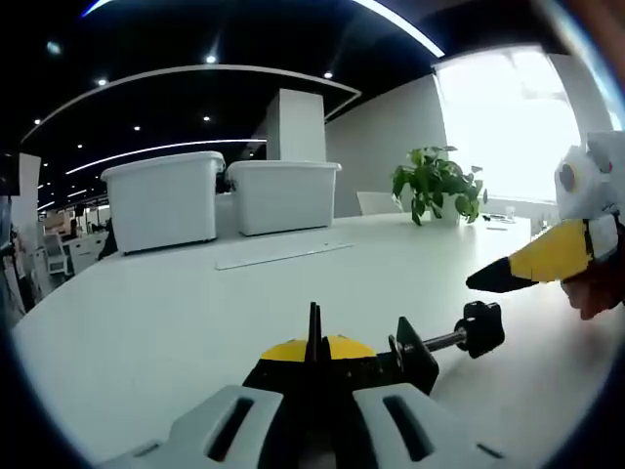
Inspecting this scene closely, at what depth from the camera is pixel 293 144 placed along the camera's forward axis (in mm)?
2758

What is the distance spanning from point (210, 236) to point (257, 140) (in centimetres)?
508.7

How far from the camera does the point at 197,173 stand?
50.9 centimetres

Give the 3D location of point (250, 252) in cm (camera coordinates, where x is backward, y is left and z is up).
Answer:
(-43.7, 14.8, -3.2)

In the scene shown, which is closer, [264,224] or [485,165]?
[264,224]

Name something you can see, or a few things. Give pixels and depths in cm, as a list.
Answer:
- black knob (480,328): 7.9 cm
- white desk (176,322): 15.7 cm
- black clamp fixture (415,357): 7.9 cm
- potted plant (437,183): 65.4 cm
- flat pale strip (278,254): 41.5 cm

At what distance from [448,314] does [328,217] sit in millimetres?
656

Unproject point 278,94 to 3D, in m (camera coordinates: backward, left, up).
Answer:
(-2.567, 0.599, 2.214)

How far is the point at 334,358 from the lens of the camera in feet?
0.26

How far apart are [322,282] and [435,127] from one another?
277.8 cm

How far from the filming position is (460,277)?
0.737 ft

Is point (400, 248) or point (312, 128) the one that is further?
point (312, 128)

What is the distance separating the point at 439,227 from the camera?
65.6cm

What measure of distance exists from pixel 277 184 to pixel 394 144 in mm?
2792

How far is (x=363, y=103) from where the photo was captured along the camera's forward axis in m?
3.18

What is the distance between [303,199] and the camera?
28.18 inches

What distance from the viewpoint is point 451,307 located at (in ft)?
0.54

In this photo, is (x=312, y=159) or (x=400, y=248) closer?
(x=400, y=248)
